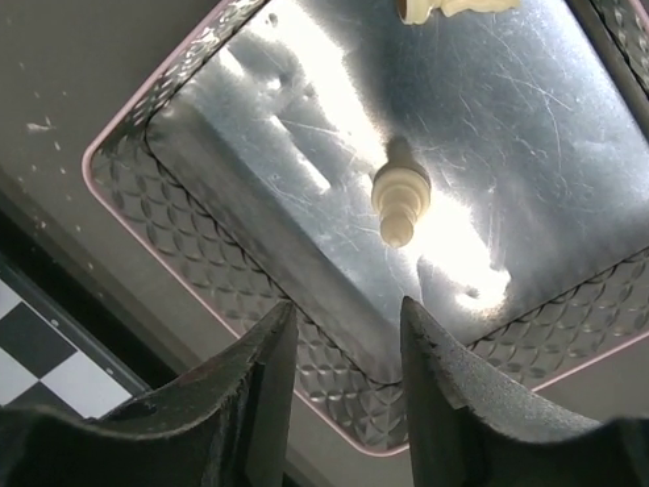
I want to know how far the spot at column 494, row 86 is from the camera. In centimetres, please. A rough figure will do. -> The camera is 19 cm from the spot at column 494, row 86.
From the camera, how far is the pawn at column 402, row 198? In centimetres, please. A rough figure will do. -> Its depth is about 20 cm.
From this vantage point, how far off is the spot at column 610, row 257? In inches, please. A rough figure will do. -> About 8 in from the camera.
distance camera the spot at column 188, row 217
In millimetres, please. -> 223 mm from the camera.
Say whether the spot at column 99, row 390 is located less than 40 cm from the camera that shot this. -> Yep
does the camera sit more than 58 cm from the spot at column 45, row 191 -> Nope
